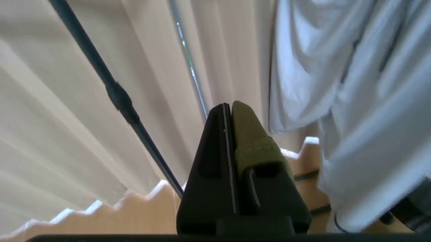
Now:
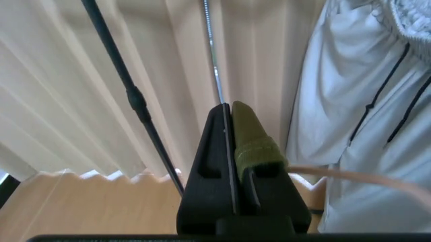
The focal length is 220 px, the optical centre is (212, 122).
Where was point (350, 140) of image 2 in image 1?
[341, 83]
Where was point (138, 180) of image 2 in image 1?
[122, 205]
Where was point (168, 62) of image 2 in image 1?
[132, 59]
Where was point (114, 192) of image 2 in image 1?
[99, 226]
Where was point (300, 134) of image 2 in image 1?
[283, 100]
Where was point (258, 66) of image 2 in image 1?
[229, 42]
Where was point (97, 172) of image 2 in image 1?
[71, 210]
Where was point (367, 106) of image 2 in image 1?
[354, 42]
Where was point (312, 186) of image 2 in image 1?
[298, 154]
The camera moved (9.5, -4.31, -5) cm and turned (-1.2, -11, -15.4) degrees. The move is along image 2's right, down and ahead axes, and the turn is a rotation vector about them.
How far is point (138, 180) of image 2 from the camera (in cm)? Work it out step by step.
In image 1: (122, 205)
Lens distortion: small
With the camera's turn undone = (122, 205) rotated by (1.2, 11, 15.4) degrees = (152, 175)
Parallax in x = 152 - 138 = 14 px
Pixels from centre = 152 - 212 = -60 px
Depth = (focal length * move right - pixels from centre * move ahead) / parallax = (220 * 9.5 - (-60) * (-5)) / 14 = (2090 - 300) / 14 = 1790 / 14 = 127.9 cm
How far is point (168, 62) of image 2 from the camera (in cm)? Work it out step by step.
In image 1: (132, 59)
Lens distortion: small
With the camera's turn undone = (132, 59) rotated by (1.2, 11, 15.4) degrees = (195, 44)
Parallax in x = 195 - 168 = 27 px
Pixels from centre = 195 - 212 = -17 px
Depth = (focal length * move right - pixels from centre * move ahead) / parallax = (220 * 9.5 - (-17) * (-5)) / 27 = (2090 - 85) / 27 = 2005 / 27 = 74.3 cm
